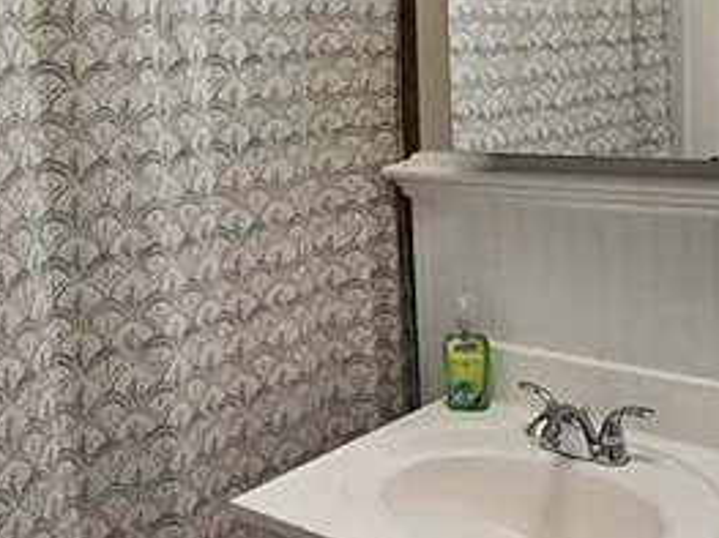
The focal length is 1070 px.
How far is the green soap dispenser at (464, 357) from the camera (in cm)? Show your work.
Edges: (465, 301), (465, 413)
Physical span: about 19.2 cm
Apparent span = 413 - 301 = 112 px
Depth = focal length * physical span / apparent span = 1070 * 19.2 / 112 = 183.4 cm
